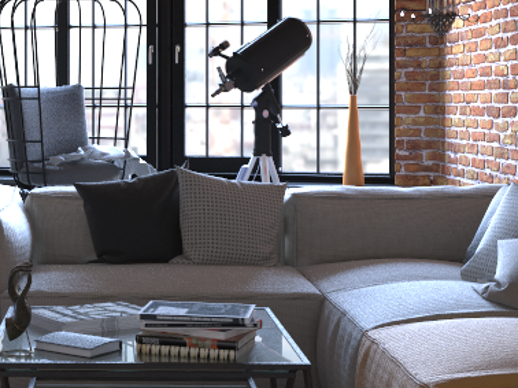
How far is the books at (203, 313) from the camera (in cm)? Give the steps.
Endpoints: (139, 313), (253, 314)
Actual span ≈ 27.9 cm
Span in pixels = √((253 - 139)² + (314 - 313)²) = 114 px
Focal length ≈ 1220 px
Distance = focal length × actual span / span in pixels = 1220 × 27.9 / 114 = 298.6 cm
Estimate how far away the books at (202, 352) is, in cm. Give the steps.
Endpoints: (136, 350), (251, 350)
Actual span ≈ 28.2 cm
Span in pixels = 251 - 136 = 115 px
Distance = focal length × actual span / span in pixels = 1220 × 28.2 / 115 = 299.2 cm
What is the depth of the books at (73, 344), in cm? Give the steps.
Endpoints: (38, 339), (120, 350)
Actual span ≈ 20.3 cm
Span in pixels = √((120 - 38)² + (350 - 339)²) = 83 px
Distance = focal length × actual span / span in pixels = 1220 × 20.3 / 83 = 298.4 cm
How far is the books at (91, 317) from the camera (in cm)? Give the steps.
Endpoints: (31, 319), (138, 318)
Actual span ≈ 29.2 cm
Span in pixels = √((138 - 31)² + (319 - 318)²) = 107 px
Distance = focal length × actual span / span in pixels = 1220 × 29.2 / 107 = 332.9 cm
